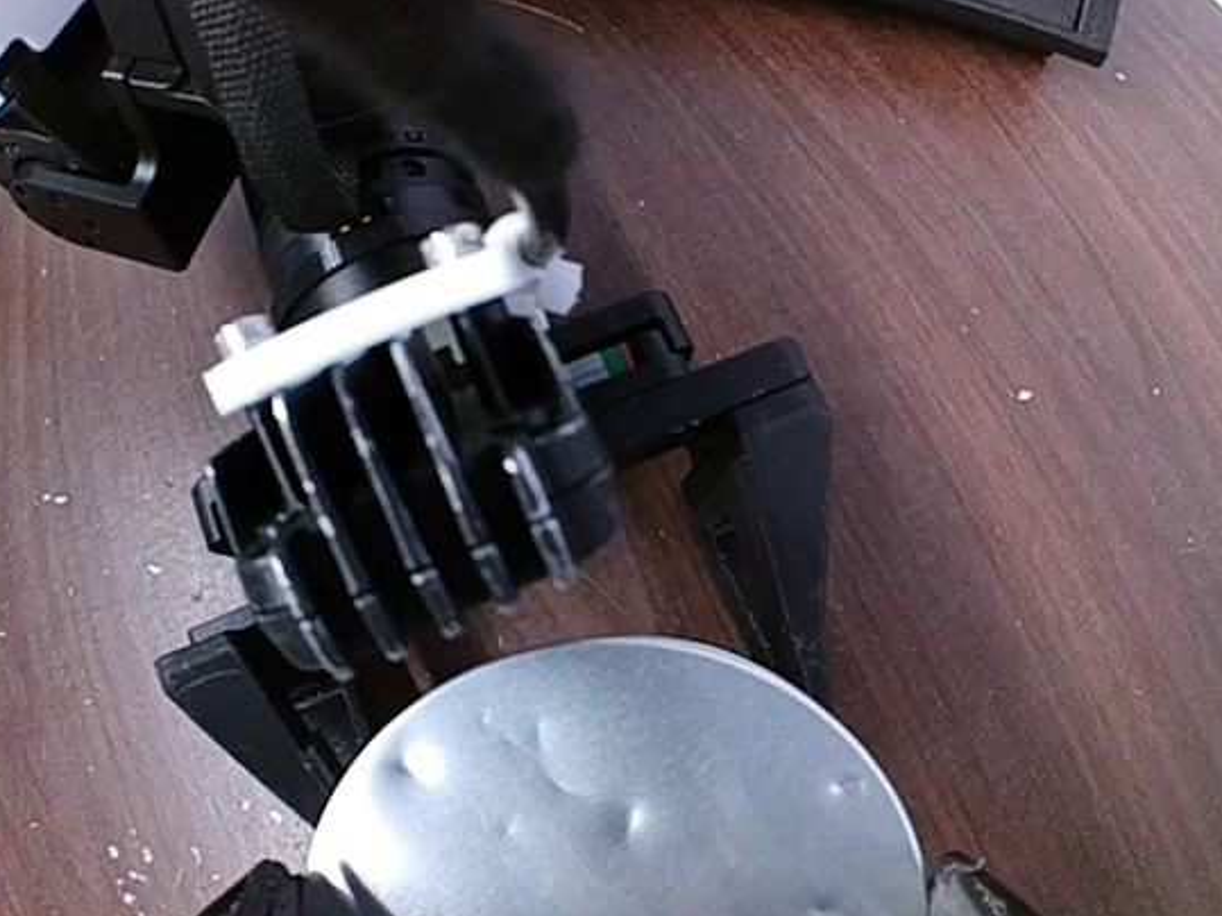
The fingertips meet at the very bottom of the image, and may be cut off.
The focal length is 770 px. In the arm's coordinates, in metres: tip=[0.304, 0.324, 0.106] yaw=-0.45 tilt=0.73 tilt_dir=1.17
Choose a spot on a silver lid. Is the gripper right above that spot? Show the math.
Silver lid: pixel (638, 821)
Where the gripper would land: (613, 912)
Offset right in the image ≈ 0.004 m
Offset up in the image ≈ 0.013 m
Image right, in the arm's axes = (cos(yaw), sin(yaw)) = (cos(-0.45), sin(-0.45)) = (0.900, -0.435)
Image up, in the arm's axes = (-sin(yaw), cos(yaw)) = (0.435, 0.900)
Move = offset right × image right + offset up × image up = 0.004 × (0.900, -0.435) + 0.013 × (0.435, 0.900) = (0.009, 0.010) m
Goal = tip + move = (0.304, 0.324) + (0.009, 0.010) = (0.313, 0.334) m
Distance to move = √(0.009² + 0.010²) = 0.013 m
Lined up (within 0.02 m)? 0.013 < 0.02, so yes
